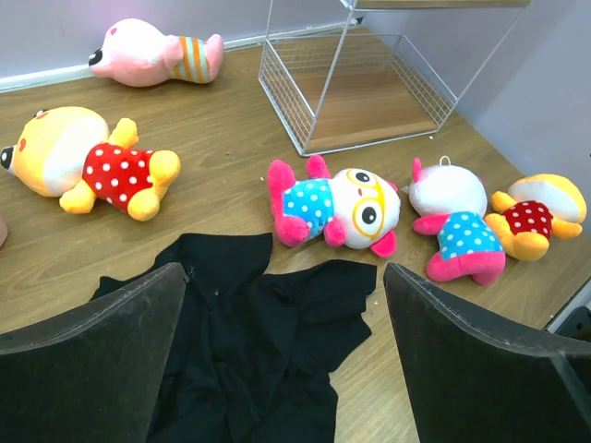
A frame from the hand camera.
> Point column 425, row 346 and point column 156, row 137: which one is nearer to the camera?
point column 425, row 346
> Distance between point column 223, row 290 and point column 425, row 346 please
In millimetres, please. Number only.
353
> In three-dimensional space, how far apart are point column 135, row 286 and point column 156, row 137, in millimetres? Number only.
484
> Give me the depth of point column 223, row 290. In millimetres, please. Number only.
431
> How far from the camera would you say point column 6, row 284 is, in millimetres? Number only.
390
